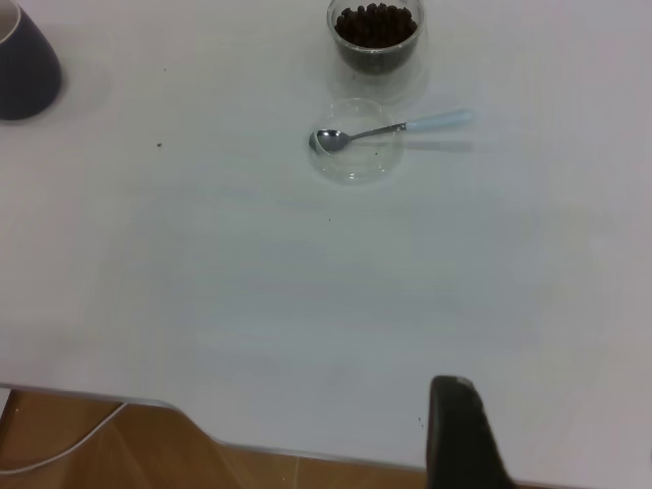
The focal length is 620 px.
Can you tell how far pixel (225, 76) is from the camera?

62.9 cm

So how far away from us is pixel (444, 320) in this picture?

49.1 cm

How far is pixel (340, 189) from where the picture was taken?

55.6 cm

